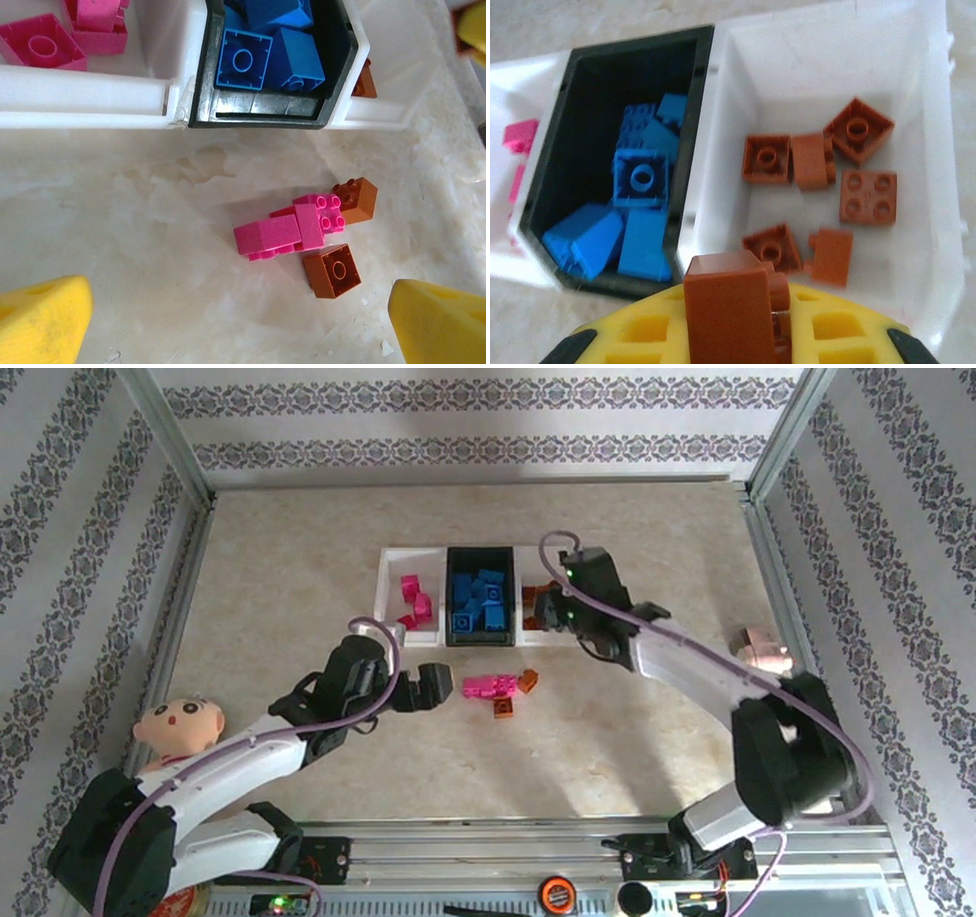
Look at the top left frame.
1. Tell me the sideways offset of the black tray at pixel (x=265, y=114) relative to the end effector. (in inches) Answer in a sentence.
For the fingers to line up with the black tray at pixel (x=265, y=114), the hand should shift 0.7 in right.
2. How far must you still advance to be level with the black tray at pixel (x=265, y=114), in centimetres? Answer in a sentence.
Looking down the gripper's axis, the fingertips are behind the black tray at pixel (x=265, y=114) by 14.3 cm.
